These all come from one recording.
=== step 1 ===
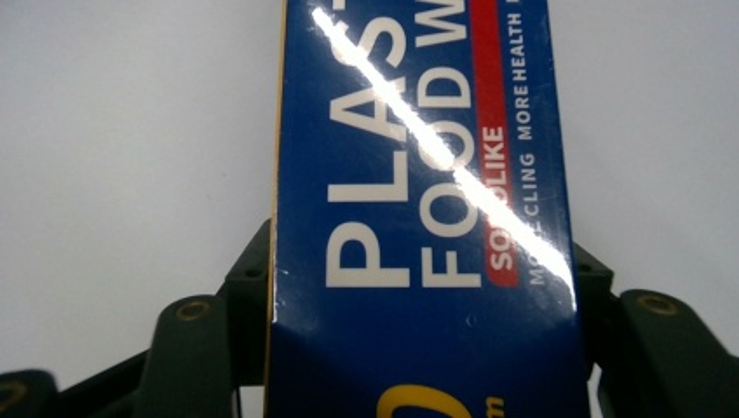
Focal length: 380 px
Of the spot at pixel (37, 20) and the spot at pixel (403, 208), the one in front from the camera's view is the spot at pixel (403, 208).
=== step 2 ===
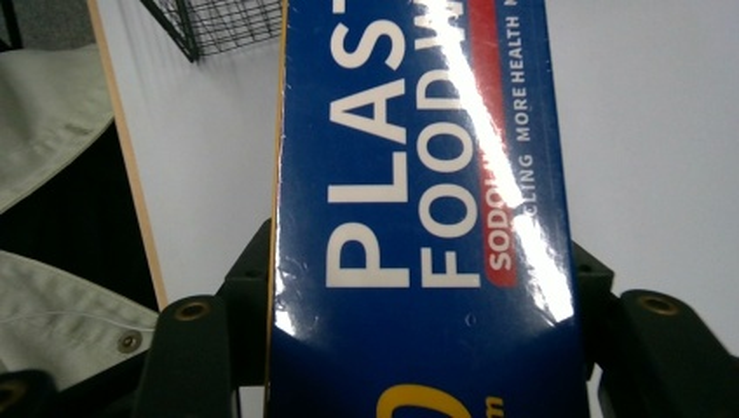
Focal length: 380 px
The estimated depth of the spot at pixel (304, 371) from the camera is 67 millimetres.
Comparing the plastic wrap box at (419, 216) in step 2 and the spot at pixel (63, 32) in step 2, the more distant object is the spot at pixel (63, 32) in step 2.
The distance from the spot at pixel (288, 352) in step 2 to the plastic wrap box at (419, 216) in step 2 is 34 millimetres.
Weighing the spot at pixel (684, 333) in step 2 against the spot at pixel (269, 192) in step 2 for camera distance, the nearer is the spot at pixel (684, 333) in step 2.
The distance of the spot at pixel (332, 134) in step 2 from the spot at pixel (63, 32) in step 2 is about 1255 millimetres.
